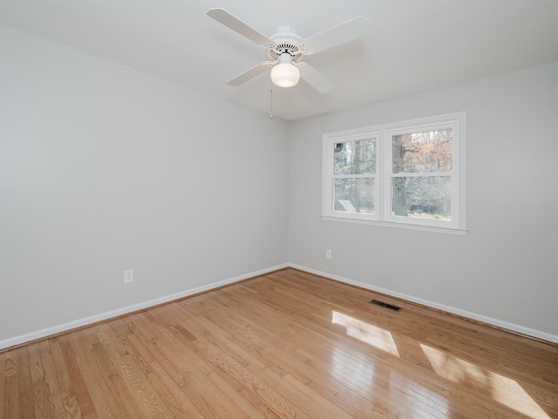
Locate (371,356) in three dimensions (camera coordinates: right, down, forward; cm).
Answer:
(75, 119, 219)

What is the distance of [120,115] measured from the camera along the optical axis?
281 cm

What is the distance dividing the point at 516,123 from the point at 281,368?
3.06 metres

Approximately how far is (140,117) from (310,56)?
188 cm

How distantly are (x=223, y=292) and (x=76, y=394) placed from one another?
1.89m

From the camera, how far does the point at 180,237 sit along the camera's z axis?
131 inches

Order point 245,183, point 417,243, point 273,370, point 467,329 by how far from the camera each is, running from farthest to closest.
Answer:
point 245,183 > point 417,243 > point 467,329 > point 273,370

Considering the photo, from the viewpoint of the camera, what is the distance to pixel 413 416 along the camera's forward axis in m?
1.60

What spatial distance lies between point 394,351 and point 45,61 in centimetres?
384

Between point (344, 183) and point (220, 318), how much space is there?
253cm

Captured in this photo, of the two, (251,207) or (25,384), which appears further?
(251,207)

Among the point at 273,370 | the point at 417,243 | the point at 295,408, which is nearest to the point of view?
the point at 295,408

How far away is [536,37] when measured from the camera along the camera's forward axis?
6.74 feet

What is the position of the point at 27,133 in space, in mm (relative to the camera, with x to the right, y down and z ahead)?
(-2097, -636, 2311)

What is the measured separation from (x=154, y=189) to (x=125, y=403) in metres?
2.04

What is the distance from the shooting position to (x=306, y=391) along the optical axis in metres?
1.80

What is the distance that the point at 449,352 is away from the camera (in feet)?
7.35

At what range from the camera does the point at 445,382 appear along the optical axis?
1892 mm

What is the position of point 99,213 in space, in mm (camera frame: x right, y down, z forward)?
(-1766, 44, 2714)

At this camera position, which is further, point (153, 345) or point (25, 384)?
point (153, 345)

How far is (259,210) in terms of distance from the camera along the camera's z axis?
14.0ft

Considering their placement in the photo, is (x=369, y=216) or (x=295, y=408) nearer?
(x=295, y=408)

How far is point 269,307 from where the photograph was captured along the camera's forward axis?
3139mm
